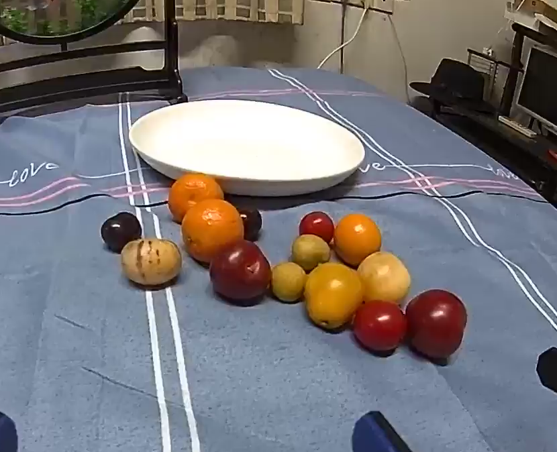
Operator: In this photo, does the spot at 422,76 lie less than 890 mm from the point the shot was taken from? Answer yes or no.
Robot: no
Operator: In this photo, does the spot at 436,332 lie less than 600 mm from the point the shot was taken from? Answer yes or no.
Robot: yes
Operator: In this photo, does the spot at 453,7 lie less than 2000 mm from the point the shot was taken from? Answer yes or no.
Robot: yes
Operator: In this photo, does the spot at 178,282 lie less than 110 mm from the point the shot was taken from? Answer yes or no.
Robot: no
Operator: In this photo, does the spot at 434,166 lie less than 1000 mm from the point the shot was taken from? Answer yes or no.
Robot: yes
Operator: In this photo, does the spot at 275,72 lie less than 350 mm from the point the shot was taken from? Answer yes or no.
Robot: no
